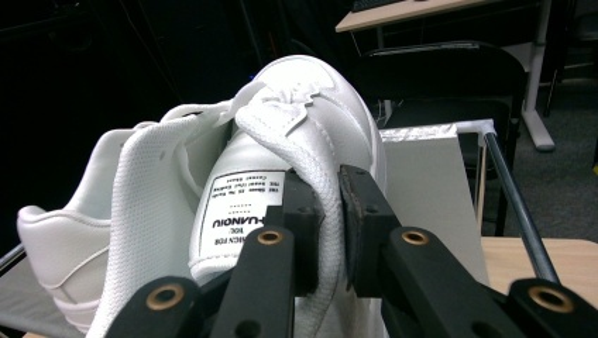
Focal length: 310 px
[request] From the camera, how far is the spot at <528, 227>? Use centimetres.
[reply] 19.6 centimetres
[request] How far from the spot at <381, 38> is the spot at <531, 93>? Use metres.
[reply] 0.860 metres
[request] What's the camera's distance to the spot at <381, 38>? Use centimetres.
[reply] 169.3 centimetres
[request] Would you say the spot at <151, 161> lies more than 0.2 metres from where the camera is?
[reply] No
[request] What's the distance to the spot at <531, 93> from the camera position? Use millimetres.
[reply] 1647 millimetres
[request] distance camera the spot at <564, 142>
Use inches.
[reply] 58.3 inches
